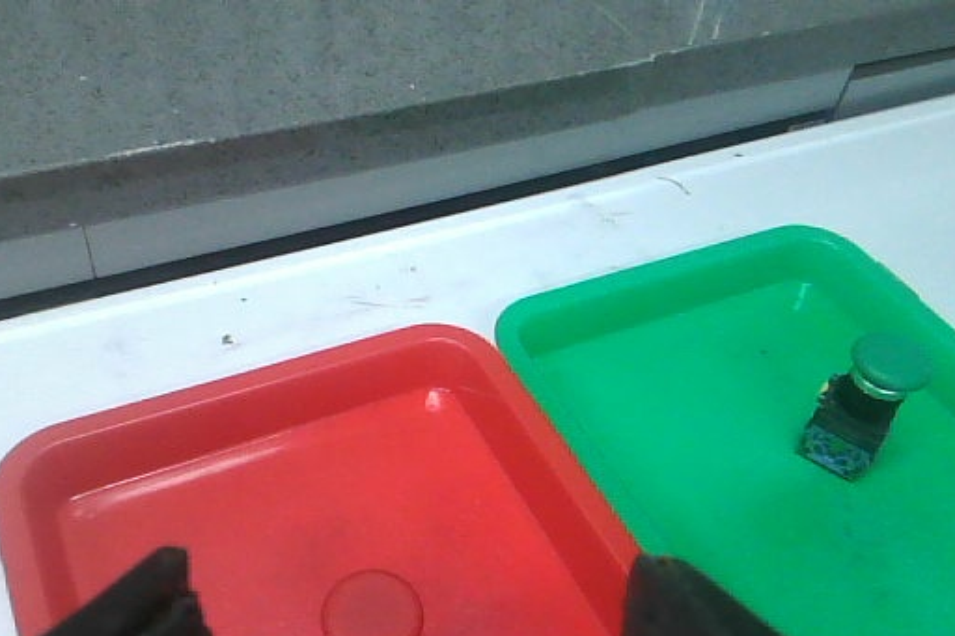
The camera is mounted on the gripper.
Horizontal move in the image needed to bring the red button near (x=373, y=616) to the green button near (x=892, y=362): right.
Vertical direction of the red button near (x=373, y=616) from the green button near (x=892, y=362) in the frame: down
